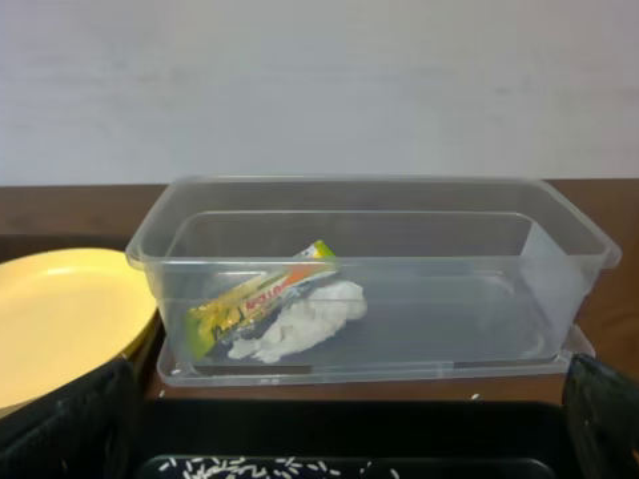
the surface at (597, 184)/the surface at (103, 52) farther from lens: The surface at (597, 184)
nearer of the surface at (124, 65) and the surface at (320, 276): The surface at (320, 276)
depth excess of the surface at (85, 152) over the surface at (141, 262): 0.328 metres
